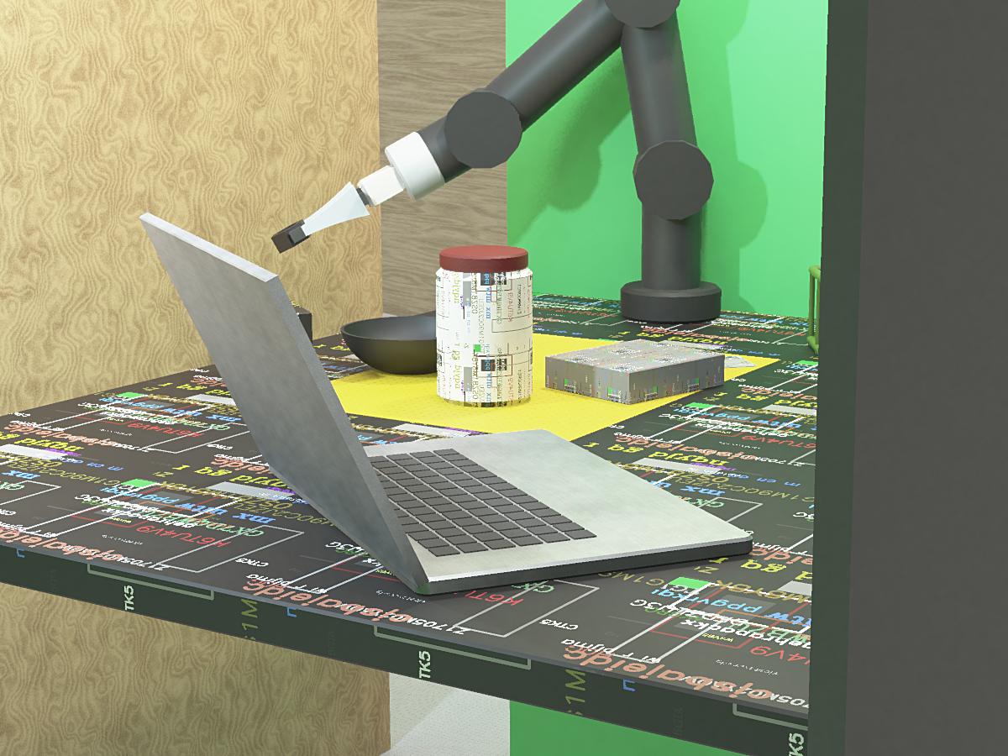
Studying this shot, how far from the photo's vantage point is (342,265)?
239.0cm

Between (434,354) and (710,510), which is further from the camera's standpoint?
(434,354)

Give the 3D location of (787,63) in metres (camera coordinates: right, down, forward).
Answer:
(0.311, -0.346, 2.092)

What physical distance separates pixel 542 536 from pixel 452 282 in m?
0.469

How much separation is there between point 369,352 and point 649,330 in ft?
1.270

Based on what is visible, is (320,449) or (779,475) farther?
(779,475)

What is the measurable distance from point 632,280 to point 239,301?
43.55 inches

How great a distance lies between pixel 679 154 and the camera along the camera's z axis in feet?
6.770

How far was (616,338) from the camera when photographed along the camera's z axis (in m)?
2.010

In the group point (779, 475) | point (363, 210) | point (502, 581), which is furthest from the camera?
point (363, 210)

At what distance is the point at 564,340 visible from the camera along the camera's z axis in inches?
78.69

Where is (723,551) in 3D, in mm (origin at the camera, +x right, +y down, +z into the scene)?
(142, 112, 1228)

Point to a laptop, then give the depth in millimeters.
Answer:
(432, 485), 1364 millimeters

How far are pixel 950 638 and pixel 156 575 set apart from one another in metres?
0.489

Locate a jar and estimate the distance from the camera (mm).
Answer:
(484, 326), 1659 mm

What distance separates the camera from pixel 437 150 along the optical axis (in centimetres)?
212.2

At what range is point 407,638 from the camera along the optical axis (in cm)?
109.7

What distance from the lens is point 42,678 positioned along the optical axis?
2.028m

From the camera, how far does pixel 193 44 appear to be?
212.2 cm
